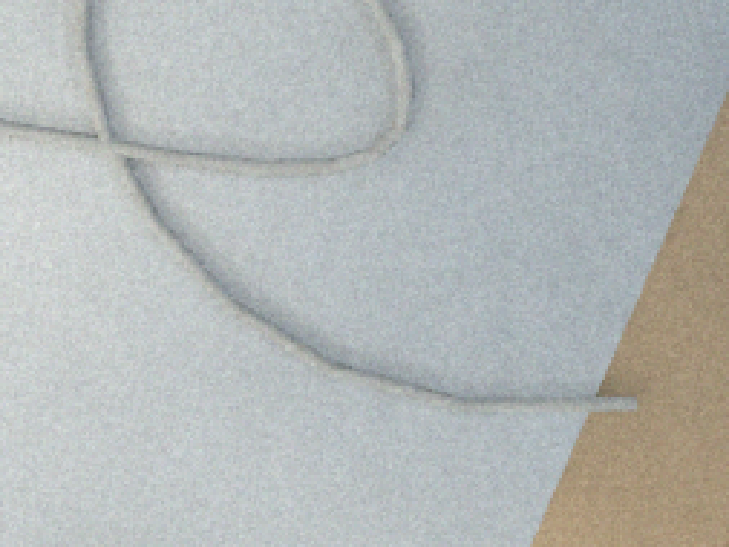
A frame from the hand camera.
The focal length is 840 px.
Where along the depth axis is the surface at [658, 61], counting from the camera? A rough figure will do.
17 cm.

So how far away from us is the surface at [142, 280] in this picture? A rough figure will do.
18 cm from the camera.

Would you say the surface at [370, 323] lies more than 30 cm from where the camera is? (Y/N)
N

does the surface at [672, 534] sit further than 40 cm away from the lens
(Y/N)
N

